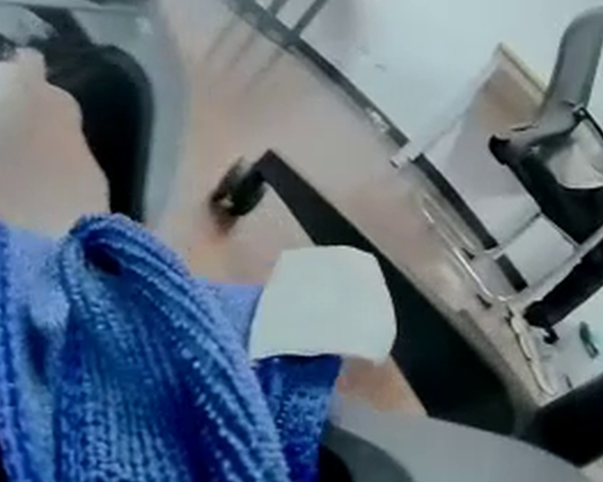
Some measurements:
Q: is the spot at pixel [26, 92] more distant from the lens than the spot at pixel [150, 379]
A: Yes.
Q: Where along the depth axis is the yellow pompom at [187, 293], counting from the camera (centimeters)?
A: I can't spot any yellow pompom.
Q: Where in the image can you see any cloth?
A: [124, 425]
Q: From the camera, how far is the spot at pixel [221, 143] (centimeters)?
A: ~53.2 cm.
